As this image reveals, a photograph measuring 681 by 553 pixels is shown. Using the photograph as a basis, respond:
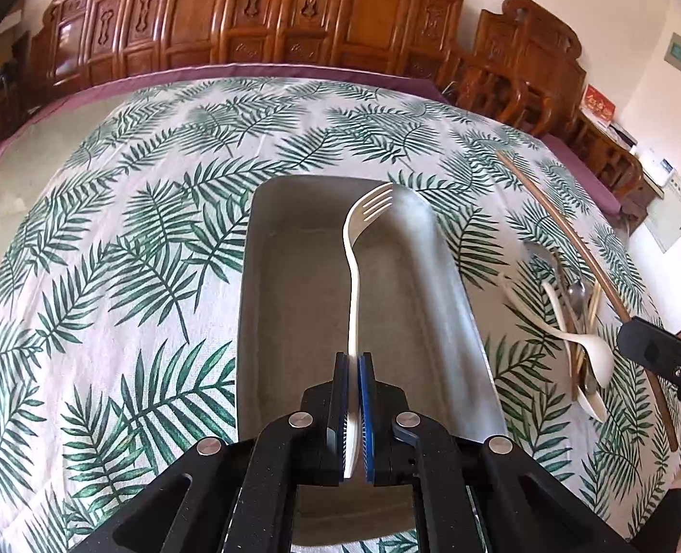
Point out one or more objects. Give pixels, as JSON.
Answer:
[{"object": "cream plastic fork", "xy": [354, 269]}]

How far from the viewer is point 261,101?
391mm

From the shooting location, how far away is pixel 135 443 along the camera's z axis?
0.405ft

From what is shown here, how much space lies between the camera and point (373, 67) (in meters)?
0.96

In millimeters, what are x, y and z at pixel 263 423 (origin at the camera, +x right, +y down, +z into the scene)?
(-44, 81, 147)

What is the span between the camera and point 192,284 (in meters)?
0.20

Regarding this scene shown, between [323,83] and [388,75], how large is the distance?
669 mm

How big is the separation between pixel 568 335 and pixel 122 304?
1.233ft

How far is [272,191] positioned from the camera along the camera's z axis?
192 millimetres

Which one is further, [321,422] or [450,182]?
[450,182]

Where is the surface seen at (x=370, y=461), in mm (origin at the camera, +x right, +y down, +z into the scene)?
(8, 48, 66)

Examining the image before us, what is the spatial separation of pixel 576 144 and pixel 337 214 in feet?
5.30

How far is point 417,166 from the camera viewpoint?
33.7cm

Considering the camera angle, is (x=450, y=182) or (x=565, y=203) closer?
(x=450, y=182)

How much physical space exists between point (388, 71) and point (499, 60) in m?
0.54

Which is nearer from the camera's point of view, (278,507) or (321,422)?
(278,507)

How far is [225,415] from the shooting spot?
0.486 feet

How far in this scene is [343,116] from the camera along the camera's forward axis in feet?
1.28
